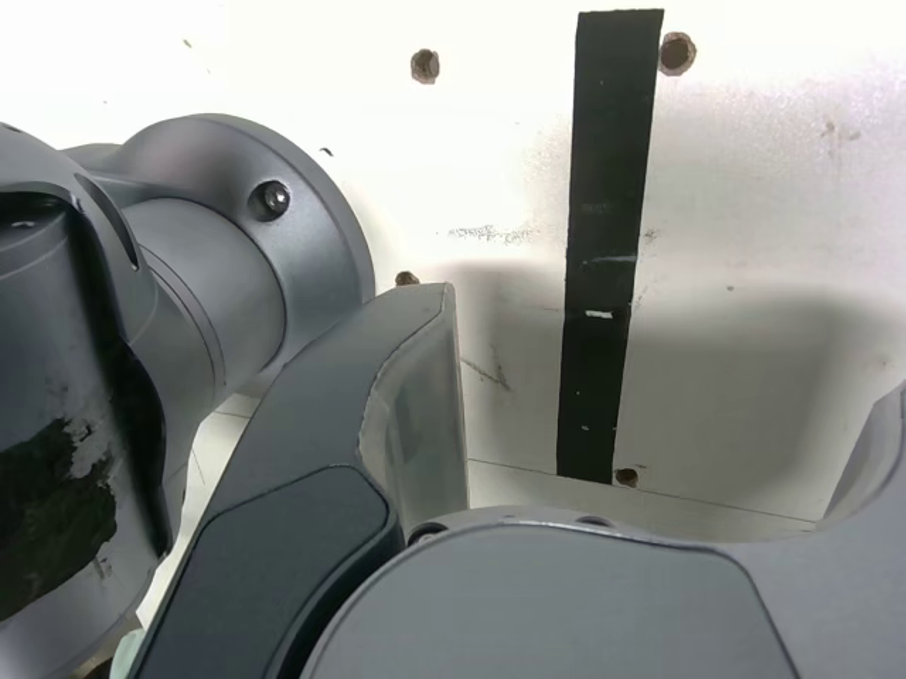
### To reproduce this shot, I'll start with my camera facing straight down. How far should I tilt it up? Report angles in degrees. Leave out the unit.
34

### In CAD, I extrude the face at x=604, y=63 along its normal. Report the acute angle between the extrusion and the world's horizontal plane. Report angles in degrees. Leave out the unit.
90

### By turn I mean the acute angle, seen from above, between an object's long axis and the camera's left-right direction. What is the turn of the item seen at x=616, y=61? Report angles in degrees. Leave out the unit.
87

